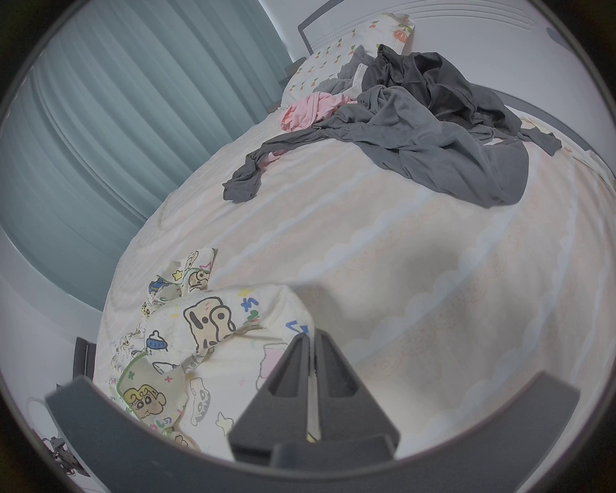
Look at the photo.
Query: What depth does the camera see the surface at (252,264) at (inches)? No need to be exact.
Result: 7 in.
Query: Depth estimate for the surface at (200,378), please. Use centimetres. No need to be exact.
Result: 11 cm.
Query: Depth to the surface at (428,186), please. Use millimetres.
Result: 140 mm.
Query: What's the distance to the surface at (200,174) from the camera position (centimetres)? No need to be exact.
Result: 68 cm.
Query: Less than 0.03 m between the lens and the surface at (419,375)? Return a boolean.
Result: False
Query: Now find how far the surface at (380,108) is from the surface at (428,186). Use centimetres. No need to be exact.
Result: 14 cm.
